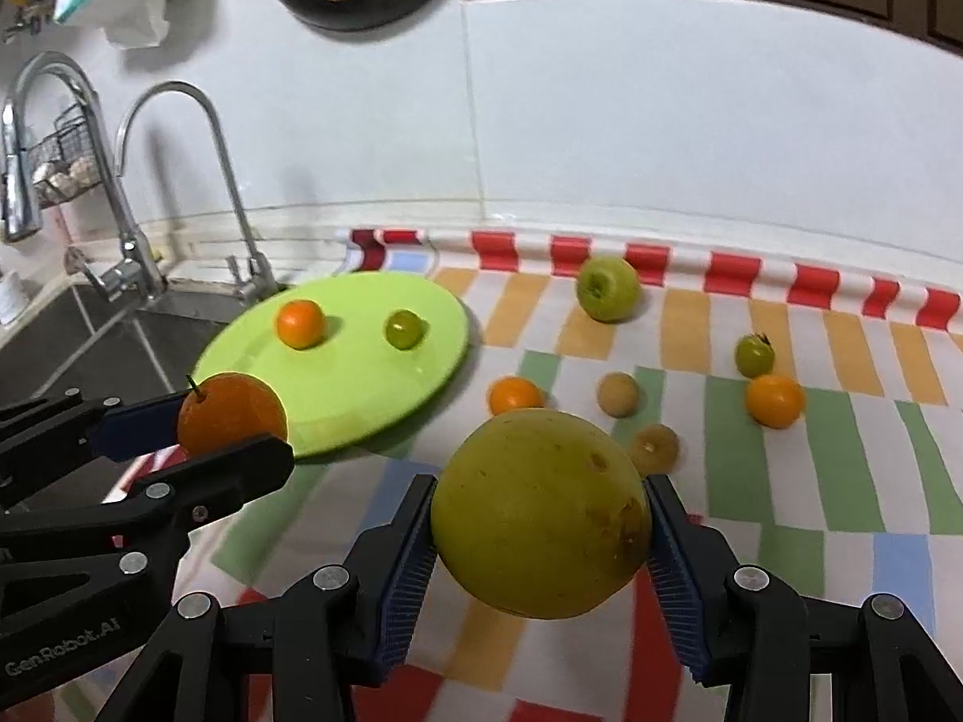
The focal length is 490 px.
Taking horizontal pixel position as a number rising toward the right, does the small green fruit at [754, 354] score lower than the green apple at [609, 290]?
no
Which way would a fan aimed from the small green fruit at [754, 354] at the green apple push the air, right or left as seen by the camera?
left
In a list sorted by decreasing x-coordinate, would an object exactly at the image centre come before or after the striped cloth at [938, 475]?
after
Suppose the robot wants the striped cloth at [938, 475] dead centre in its view. Should it rotate the camera right or left?
right
